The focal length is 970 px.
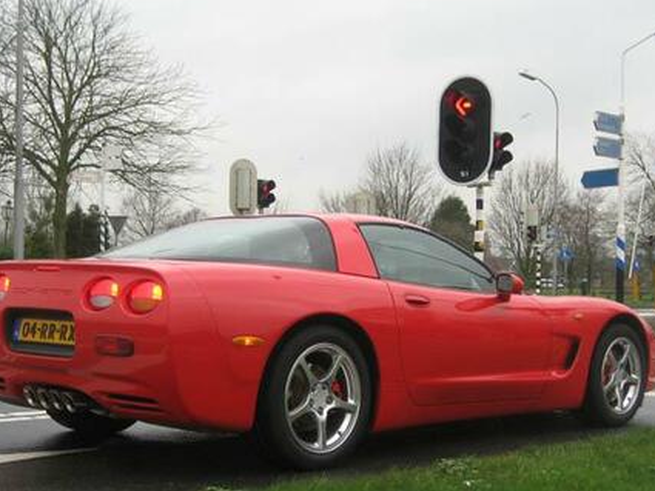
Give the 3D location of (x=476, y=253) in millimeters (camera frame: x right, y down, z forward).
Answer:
(1915, 98, 12360)

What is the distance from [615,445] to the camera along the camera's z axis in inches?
215

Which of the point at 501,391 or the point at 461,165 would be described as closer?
the point at 501,391

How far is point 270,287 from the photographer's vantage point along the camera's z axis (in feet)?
15.4

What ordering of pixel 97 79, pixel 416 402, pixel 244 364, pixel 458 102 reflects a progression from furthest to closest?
pixel 97 79 → pixel 458 102 → pixel 416 402 → pixel 244 364

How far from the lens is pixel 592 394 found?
21.3 ft

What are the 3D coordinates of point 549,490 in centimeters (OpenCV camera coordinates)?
(98, 109, 429)

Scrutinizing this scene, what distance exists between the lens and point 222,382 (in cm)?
443

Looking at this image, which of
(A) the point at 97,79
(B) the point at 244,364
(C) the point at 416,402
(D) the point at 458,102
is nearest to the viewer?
(B) the point at 244,364

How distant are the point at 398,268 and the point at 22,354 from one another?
2095 mm

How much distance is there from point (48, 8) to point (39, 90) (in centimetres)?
211

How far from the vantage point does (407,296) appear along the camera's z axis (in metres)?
5.32

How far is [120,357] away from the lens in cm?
436

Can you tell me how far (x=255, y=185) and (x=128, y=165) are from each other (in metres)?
5.26

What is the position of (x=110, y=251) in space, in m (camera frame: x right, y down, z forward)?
(-1.30, 0.04, 5.77)

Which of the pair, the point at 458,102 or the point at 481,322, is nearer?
the point at 481,322

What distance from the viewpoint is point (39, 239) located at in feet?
114

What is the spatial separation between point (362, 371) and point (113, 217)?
16.8 m

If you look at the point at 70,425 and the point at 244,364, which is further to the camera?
the point at 70,425

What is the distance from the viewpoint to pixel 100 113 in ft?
76.9

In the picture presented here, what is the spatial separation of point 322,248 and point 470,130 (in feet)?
19.4

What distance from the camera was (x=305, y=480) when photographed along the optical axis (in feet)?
14.9

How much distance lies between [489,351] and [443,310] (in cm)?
45
